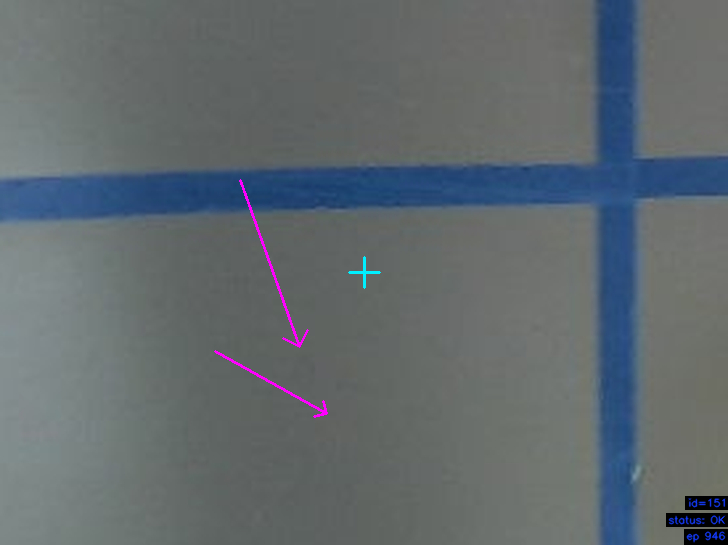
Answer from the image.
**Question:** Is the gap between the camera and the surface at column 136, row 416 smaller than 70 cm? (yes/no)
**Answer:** Yes

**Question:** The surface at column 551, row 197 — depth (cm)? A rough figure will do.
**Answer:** About 30 cm

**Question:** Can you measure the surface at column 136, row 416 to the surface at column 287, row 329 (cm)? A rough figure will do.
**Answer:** About 4 cm

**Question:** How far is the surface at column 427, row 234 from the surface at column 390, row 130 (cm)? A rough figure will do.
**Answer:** About 3 cm

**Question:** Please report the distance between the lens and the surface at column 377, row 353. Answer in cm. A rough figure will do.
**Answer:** About 31 cm

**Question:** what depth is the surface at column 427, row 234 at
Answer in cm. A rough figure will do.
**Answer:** About 30 cm

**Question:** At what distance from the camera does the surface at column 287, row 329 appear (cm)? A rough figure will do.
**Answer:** About 31 cm

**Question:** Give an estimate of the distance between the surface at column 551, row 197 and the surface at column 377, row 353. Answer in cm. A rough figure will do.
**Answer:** About 6 cm

